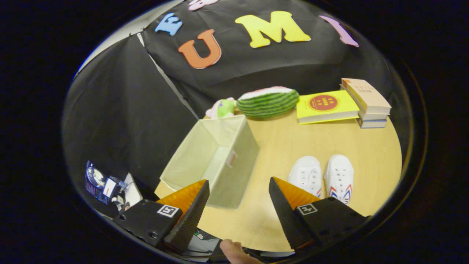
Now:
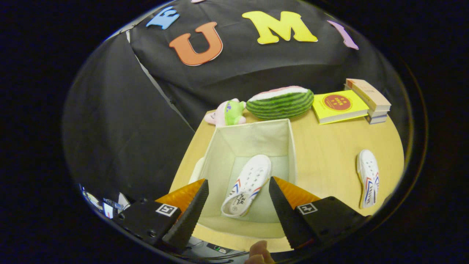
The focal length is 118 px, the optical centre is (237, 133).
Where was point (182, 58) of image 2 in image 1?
[189, 61]
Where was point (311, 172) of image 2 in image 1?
[272, 166]
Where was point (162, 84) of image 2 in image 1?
[176, 83]
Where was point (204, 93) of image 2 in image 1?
[209, 92]
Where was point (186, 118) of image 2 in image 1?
[196, 112]
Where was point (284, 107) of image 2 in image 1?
[262, 106]
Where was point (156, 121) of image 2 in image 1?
[169, 113]
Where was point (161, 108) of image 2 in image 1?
[174, 103]
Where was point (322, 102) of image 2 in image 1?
[306, 102]
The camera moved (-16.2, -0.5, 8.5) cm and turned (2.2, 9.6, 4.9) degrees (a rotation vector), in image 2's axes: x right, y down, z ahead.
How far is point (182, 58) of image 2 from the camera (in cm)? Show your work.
Match in image 1: (189, 61)
Lens distortion: too large to triangulate
Estimated depth ≈ 52.3 cm
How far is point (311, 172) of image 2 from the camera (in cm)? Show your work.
Match in image 1: (272, 166)
Lens distortion: too large to triangulate
Estimated depth ≈ 28.6 cm
